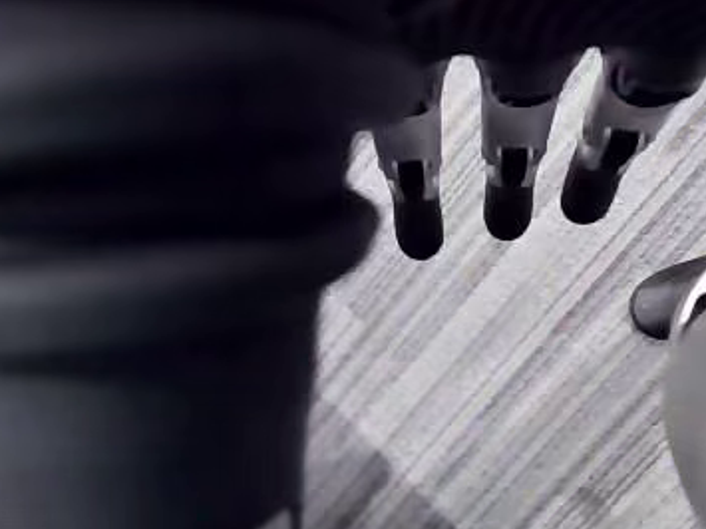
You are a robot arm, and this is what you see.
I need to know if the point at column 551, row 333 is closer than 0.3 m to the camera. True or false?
false
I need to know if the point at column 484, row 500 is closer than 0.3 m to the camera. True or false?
false
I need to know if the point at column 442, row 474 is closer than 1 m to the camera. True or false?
true
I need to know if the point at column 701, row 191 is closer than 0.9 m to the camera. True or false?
true
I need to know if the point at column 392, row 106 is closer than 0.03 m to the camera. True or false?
false
